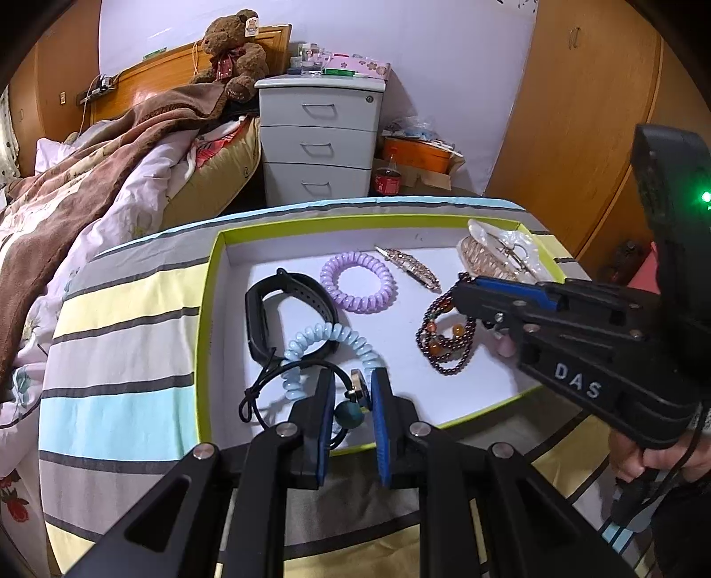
depth of the cola bottle @ (388,181)
In meters, please. A rough figure will do.
~0.95 meters

Which has the lower depth value, the pink rhinestone clip @ (411,266) or the teal bead @ (347,411)?
the teal bead

How far from the camera would you say the striped table @ (125,355) is (meters)? A rough figure will do.
~0.14 meters

So which is further, the black wristband @ (283,307) or the spot at (144,156)?
the spot at (144,156)

Could you estimate how much farther the spot at (497,254) is from the camera than the spot at (443,434) (meters)? A rough figure will do.
~0.11 meters

depth of the spot at (310,99) relative to the spot at (126,280), how much more
In meters, please. A rough figure will do.
~0.47 meters

